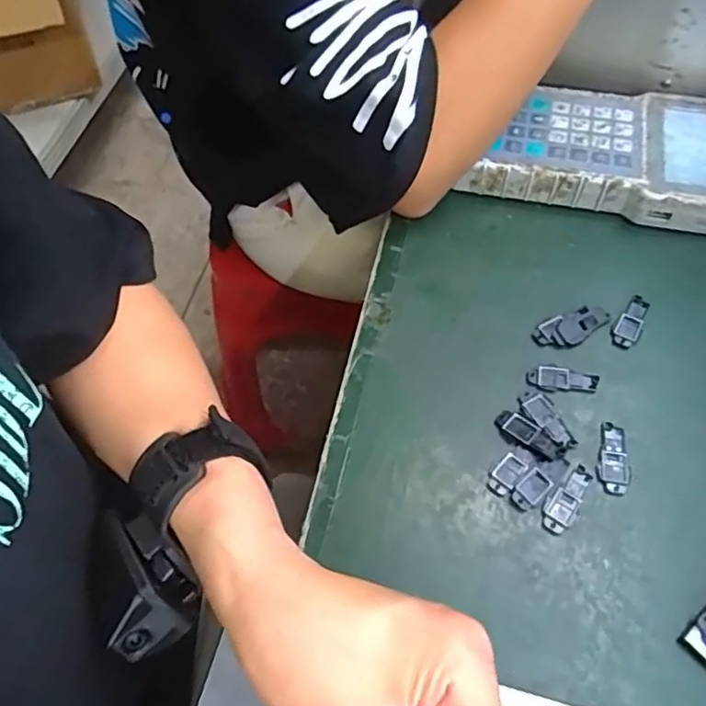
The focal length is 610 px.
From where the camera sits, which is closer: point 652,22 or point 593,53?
point 652,22

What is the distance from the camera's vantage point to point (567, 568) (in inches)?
12.06

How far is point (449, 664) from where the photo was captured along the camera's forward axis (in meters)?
0.197

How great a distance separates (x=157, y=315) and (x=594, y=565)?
0.261 metres

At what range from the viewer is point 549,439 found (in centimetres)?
33.7

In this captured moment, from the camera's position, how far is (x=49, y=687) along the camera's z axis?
0.242 meters

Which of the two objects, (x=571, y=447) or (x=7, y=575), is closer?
(x=7, y=575)

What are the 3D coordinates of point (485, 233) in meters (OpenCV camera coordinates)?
(0.092, -0.083, 0.423)

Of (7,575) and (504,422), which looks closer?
(7,575)

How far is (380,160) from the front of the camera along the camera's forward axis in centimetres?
38.7

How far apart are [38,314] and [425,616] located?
0.199m

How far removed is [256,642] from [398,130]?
28.7cm

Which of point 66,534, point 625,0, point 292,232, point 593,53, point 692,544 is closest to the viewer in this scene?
point 66,534

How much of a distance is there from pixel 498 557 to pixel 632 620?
6.7cm

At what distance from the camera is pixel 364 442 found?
346mm

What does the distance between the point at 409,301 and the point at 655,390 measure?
0.155m

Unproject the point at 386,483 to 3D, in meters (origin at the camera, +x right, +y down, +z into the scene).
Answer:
(0.018, 0.072, 0.334)

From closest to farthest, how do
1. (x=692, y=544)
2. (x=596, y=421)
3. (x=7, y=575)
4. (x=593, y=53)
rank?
(x=7, y=575) → (x=692, y=544) → (x=596, y=421) → (x=593, y=53)

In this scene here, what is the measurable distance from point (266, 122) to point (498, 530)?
1.039 ft

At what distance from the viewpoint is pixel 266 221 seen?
0.644 meters

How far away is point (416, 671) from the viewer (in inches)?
7.76

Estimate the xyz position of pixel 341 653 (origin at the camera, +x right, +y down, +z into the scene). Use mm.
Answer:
(-4, 96, 196)

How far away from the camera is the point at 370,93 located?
356 mm
